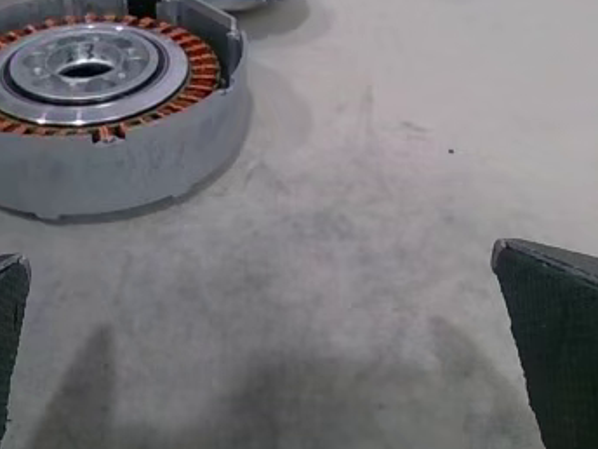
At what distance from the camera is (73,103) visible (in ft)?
0.581

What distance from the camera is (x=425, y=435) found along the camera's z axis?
14.0 cm

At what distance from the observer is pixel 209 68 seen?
7.92 inches

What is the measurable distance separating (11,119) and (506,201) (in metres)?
0.136

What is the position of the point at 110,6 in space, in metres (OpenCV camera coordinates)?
(-0.064, -0.075, 0.230)

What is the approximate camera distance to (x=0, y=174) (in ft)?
0.549

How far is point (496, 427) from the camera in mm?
143

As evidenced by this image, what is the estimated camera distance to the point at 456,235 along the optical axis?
0.612 ft

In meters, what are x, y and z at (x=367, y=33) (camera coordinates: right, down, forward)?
(0.026, -0.073, 0.271)

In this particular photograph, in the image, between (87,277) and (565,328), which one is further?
(87,277)

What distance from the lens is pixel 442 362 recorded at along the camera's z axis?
154mm

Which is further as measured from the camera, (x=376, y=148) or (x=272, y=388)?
(x=376, y=148)

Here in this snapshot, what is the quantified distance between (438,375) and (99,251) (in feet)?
0.282

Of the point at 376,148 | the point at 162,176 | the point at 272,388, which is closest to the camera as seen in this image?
the point at 272,388

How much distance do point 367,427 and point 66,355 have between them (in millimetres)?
65

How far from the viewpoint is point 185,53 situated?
205 millimetres

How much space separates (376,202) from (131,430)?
0.308ft

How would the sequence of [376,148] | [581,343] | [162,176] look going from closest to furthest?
1. [581,343]
2. [162,176]
3. [376,148]

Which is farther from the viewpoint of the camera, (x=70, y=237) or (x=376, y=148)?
(x=376, y=148)

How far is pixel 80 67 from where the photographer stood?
19.8 cm

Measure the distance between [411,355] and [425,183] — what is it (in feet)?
0.208

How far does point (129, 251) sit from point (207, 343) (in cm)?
3.6

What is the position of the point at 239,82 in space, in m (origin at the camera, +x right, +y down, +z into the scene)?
(-0.017, -0.040, 0.195)
